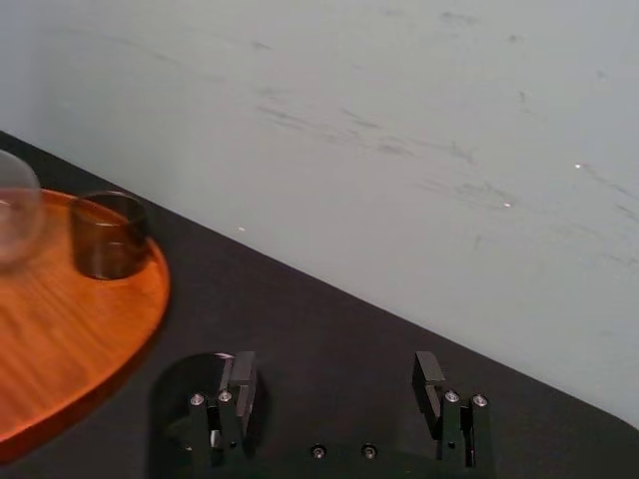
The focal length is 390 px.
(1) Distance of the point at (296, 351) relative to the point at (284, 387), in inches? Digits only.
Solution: 1.7
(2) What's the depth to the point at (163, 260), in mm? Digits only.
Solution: 384
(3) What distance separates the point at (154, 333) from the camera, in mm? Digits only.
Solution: 310
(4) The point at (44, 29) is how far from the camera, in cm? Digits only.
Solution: 50.4
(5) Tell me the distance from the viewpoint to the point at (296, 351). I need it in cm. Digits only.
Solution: 35.2
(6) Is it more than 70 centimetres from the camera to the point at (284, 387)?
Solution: Nope
